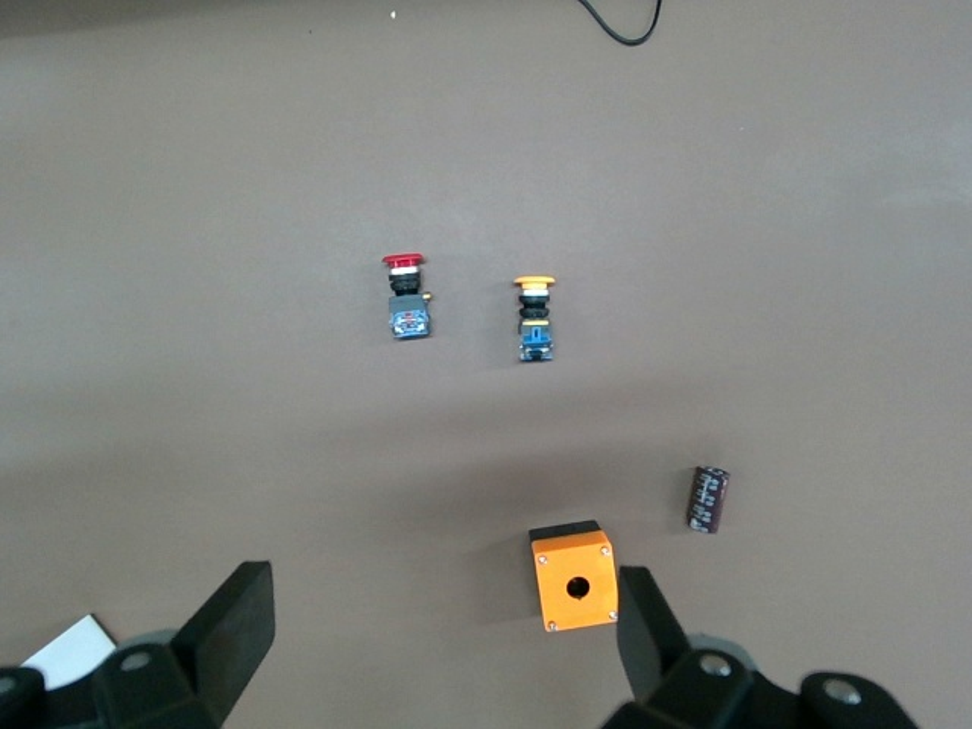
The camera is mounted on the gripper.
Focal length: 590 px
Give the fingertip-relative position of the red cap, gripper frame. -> left: 2.7 in, up: 4.5 in, forward: 15.6 in
